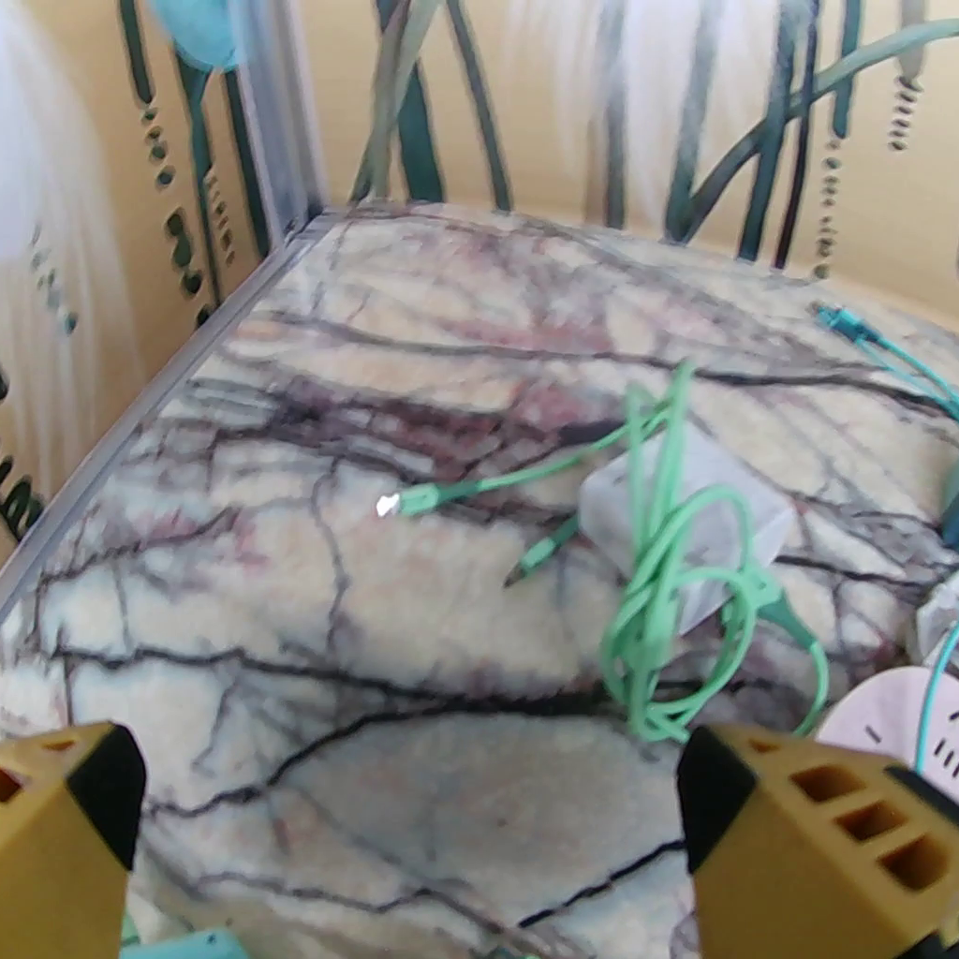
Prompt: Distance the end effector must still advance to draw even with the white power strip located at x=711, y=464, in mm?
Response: I'd say 108 millimeters.

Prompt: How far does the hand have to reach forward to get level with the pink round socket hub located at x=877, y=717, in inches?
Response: 0.6 inches more.

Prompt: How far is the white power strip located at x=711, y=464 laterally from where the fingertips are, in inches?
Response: 4.3 inches right, approximately.

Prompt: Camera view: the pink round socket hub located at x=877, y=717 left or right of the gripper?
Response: Confirmed: right.

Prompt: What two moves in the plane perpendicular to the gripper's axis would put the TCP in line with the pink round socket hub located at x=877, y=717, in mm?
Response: Go 143 millimeters right and 46 millimeters down.

